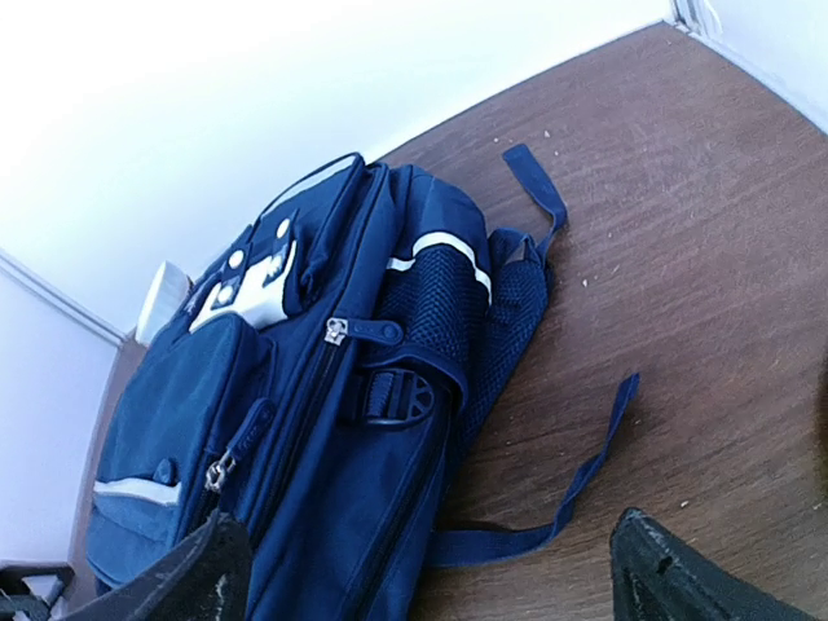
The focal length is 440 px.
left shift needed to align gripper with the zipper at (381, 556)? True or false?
True.

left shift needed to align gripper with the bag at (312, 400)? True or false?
True.

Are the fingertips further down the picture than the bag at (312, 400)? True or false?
True.

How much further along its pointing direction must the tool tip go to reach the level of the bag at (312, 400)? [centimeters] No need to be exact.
About 10 centimeters along the axis.

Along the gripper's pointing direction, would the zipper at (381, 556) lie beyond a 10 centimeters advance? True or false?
False.

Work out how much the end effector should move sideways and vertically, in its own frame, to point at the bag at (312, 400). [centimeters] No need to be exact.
It's 5 centimeters left and 3 centimeters down in the gripper's frame.

